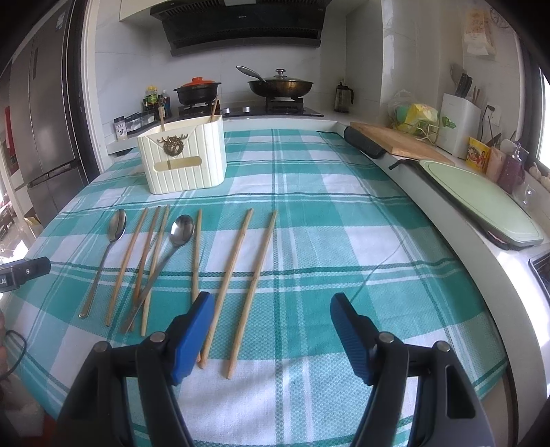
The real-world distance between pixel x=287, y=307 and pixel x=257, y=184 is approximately 26.1 centimetres.
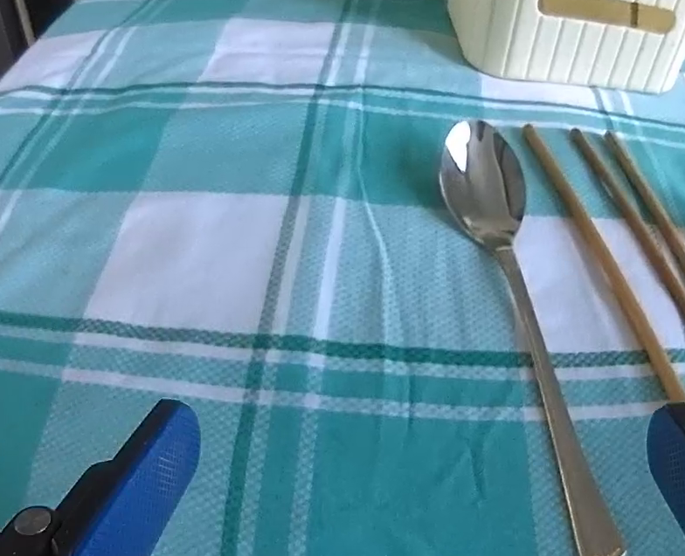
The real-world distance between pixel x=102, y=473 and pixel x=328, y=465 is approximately 9.8 centimetres.
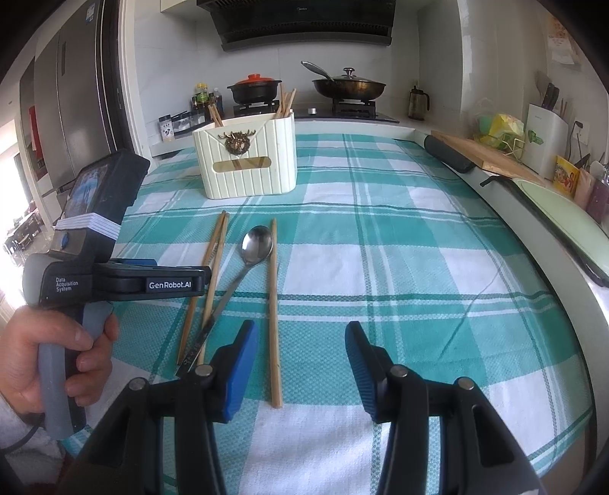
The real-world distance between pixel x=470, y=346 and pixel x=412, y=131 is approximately 75.5 centimetres.
